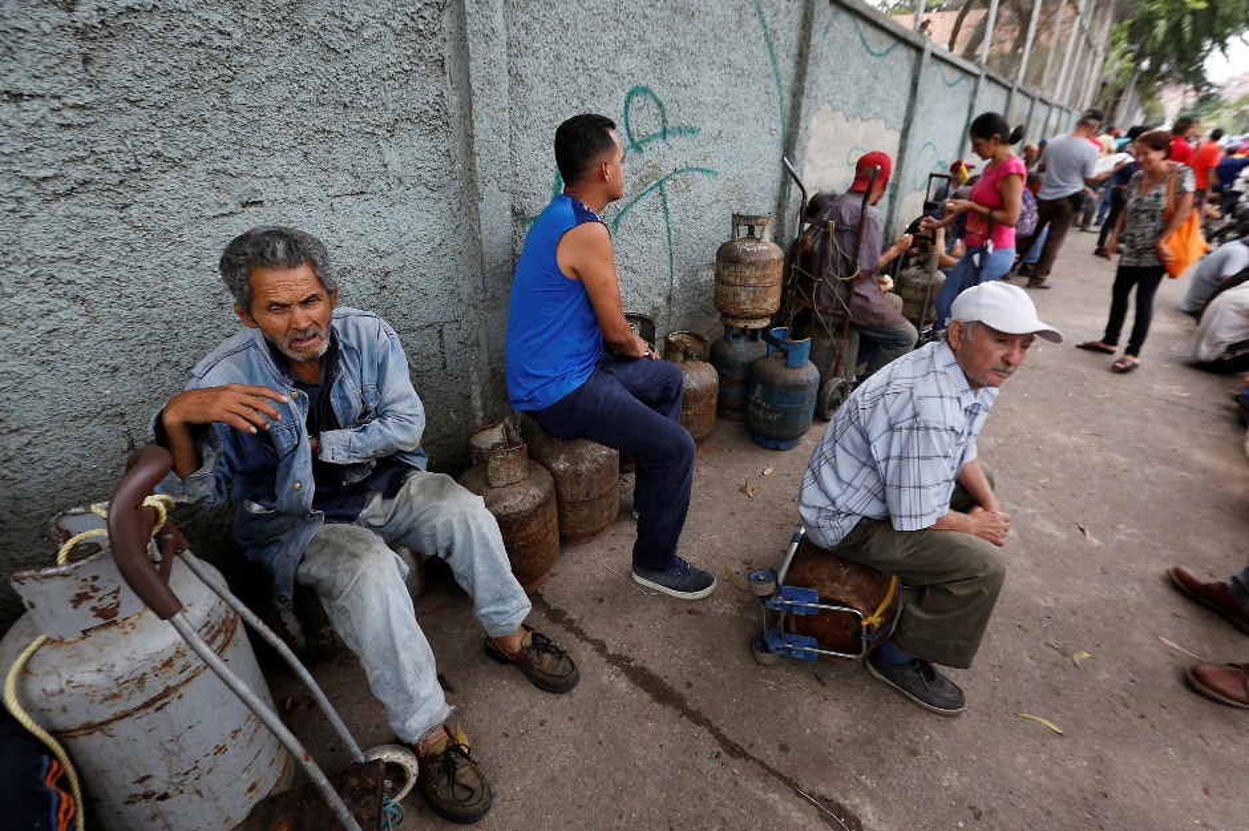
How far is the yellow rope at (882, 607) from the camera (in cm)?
233.6
